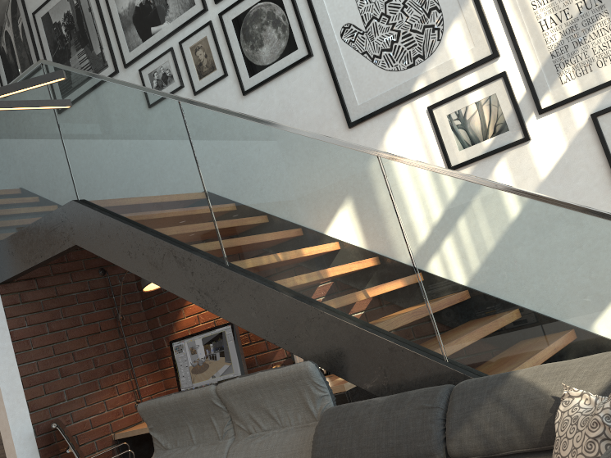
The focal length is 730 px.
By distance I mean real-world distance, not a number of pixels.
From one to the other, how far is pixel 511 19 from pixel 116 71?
3277 mm

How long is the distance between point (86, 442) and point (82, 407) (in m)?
0.25

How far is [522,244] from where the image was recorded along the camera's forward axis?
288 cm

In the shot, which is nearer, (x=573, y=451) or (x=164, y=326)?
(x=573, y=451)

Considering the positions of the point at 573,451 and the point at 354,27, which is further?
the point at 354,27

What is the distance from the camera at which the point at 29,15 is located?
21.4ft

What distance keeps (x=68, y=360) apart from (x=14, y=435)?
665 mm

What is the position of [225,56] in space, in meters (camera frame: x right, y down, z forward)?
(-0.57, -1.25, 5.20)

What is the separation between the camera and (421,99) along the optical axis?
4335 millimetres

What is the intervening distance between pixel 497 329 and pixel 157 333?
3551 millimetres

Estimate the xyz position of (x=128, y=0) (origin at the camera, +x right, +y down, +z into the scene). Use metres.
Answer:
(-1.42, -1.83, 5.72)

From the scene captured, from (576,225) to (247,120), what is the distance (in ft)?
5.47

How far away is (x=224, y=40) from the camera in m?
5.19

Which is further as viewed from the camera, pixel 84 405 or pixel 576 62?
pixel 84 405

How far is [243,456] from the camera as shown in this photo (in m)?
3.51

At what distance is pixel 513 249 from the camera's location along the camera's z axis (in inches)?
114

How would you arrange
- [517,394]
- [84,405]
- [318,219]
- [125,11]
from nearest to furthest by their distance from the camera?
[517,394] < [318,219] < [84,405] < [125,11]

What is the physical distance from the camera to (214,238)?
384 cm

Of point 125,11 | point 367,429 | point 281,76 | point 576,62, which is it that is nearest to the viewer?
point 367,429

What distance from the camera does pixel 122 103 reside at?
4.18m

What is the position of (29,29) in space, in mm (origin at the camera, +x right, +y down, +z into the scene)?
(-2525, -1821, 6518)

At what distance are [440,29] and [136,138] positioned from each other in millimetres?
1862

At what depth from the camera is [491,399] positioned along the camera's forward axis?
2669 millimetres
